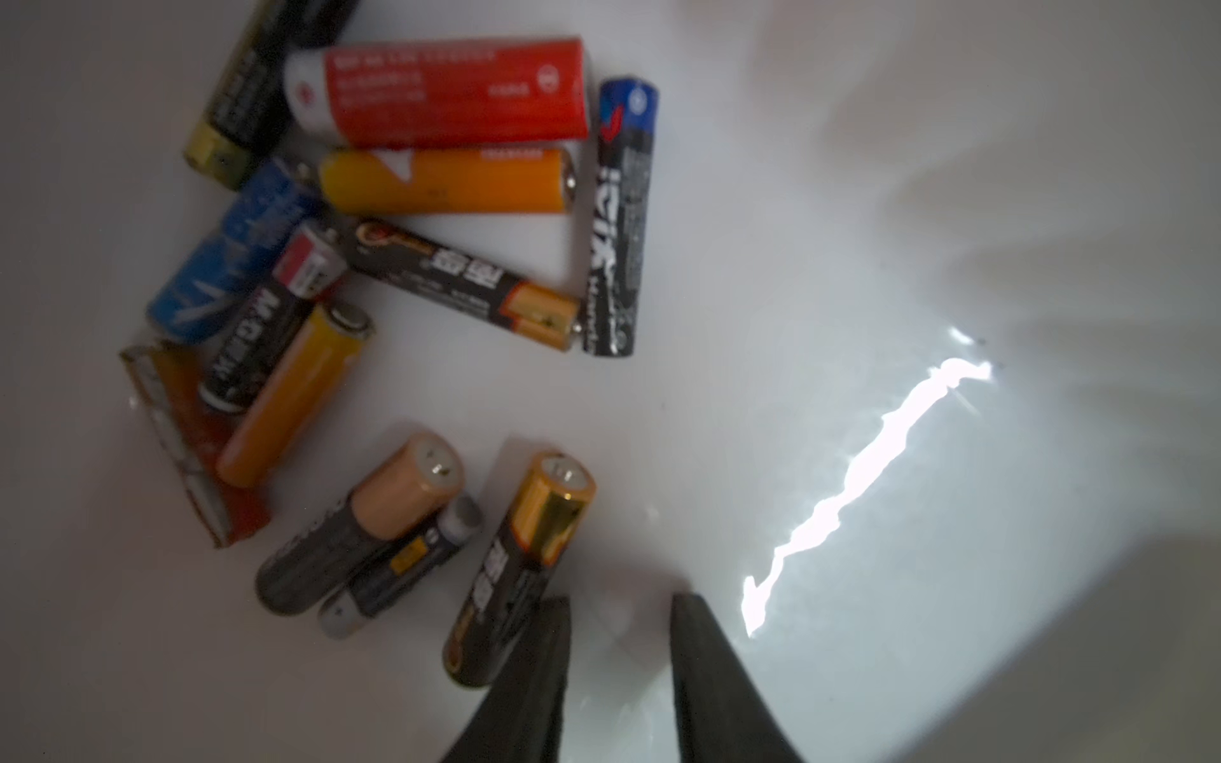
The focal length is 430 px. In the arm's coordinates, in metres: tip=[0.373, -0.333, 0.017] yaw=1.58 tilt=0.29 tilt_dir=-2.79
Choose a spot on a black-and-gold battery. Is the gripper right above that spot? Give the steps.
Black-and-gold battery: at (516, 568)
Spot straight below the gripper: (618, 599)
Offset right in the picture ≈ -0.018 m
Offset up in the picture ≈ 0.018 m
Picture right, in the arm's axes = (cos(yaw), sin(yaw)) = (cos(1.58), sin(1.58)) = (-0.009, 1.000)
Picture up, in the arm's axes = (-sin(yaw), cos(yaw)) = (-1.000, -0.009)
Move = offset right * picture right + offset up * picture up = -0.018 * (-0.009, 1.000) + 0.018 * (-1.000, -0.009) = (-0.018, -0.018) m
Target = tip + move = (0.373, -0.333) + (-0.018, -0.018) = (0.355, -0.351) m
Length of the move = sqrt((-0.018)^2 + (-0.018)^2) = 0.025 m
Lined up (within 0.02 m)? 0.025 >= 0.02, so no
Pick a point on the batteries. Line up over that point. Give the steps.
Batteries: at (456, 180)
Spot straight below the gripper: (618, 599)
Offset right in the picture ≈ -0.028 m
Offset up in the picture ≈ 0.085 m
Picture right, in the arm's axes = (cos(yaw), sin(yaw)) = (cos(1.58), sin(1.58)) = (-0.009, 1.000)
Picture up, in the arm's axes = (-sin(yaw), cos(yaw)) = (-1.000, -0.009)
Move = offset right * picture right + offset up * picture up = -0.028 * (-0.009, 1.000) + 0.085 * (-1.000, -0.009) = (-0.085, -0.029) m
Target = tip + move = (0.373, -0.333) + (-0.085, -0.029) = (0.288, -0.362) m
Length of the move = sqrt((-0.085)^2 + (-0.029)^2) = 0.090 m
Lined up before the move (within 0.02 m)? 0.090 >= 0.02, so no
